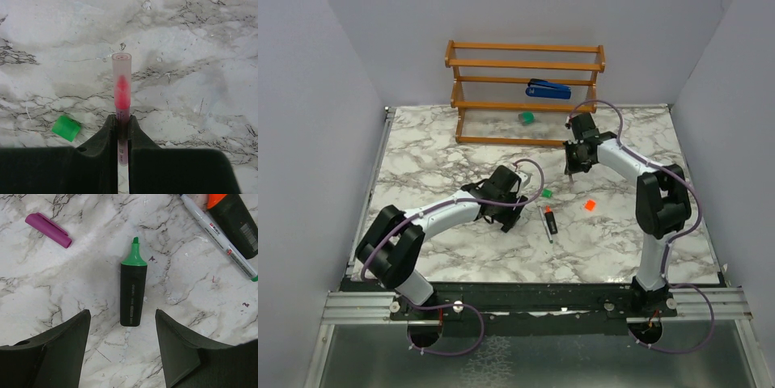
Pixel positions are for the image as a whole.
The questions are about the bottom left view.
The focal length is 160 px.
**How wide is the magenta-purple cap @ column 48, row 230 from the gripper's point of view, in m?**
0.016

**what depth is the orange-tipped marker @ column 235, row 220 at
Measure in m.**
0.151

**how far apart the magenta-purple cap @ column 48, row 230 and the grey pen @ column 219, row 236
Measure in m.**
0.169

